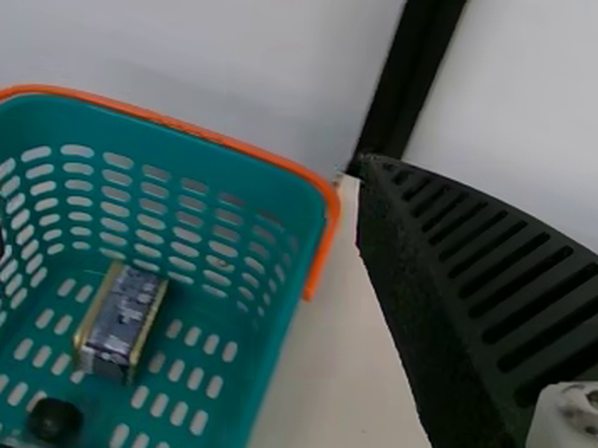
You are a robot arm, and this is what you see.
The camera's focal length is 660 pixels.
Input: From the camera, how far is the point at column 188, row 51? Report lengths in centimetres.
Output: 56.9 centimetres
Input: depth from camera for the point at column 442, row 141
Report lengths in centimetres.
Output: 55.5 centimetres
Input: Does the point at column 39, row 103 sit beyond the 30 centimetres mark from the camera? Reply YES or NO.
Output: YES
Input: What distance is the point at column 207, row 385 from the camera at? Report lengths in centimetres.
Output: 55.7 centimetres
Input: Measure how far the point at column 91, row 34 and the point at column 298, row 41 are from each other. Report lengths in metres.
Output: 0.204 metres
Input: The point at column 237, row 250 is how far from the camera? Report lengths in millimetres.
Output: 544 millimetres
